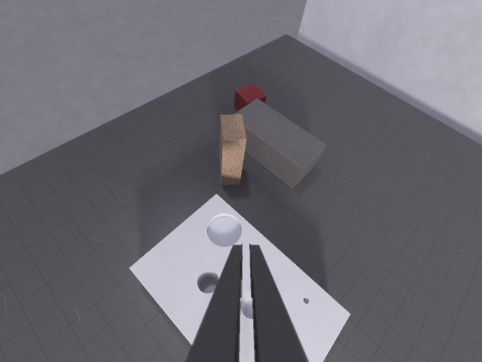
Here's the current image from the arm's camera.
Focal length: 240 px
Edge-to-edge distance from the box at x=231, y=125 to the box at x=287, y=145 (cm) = 2.2
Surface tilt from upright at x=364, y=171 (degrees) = 90
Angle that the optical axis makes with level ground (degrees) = 58
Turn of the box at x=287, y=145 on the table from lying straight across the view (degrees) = 43
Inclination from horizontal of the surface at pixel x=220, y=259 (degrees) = 0
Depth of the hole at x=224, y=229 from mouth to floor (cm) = 0.6
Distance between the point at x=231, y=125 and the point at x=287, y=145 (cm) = 8.3
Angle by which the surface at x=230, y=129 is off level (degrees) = 0
